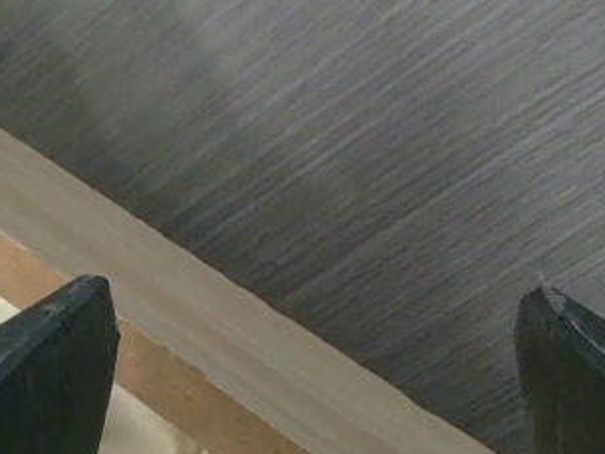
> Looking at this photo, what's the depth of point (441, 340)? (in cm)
26.9 cm, roughly.
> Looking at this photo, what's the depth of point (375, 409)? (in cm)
19.3 cm, roughly.
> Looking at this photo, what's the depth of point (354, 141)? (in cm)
28.0 cm, roughly.
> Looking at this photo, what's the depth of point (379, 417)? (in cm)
19.2 cm, roughly.
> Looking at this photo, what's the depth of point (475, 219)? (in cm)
26.5 cm, roughly.
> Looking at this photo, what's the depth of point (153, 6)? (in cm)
30.8 cm, roughly.
